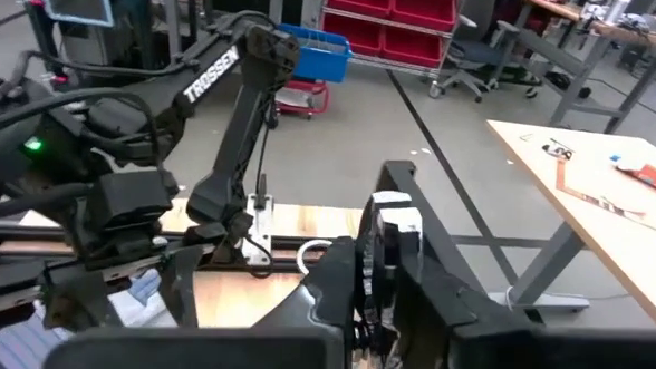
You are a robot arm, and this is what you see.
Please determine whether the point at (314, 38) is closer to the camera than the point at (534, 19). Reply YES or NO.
YES
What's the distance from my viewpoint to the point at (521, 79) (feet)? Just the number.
12.9
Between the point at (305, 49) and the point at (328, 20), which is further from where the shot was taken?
point at (328, 20)
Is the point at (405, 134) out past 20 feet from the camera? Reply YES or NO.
NO
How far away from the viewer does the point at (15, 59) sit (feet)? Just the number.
8.7
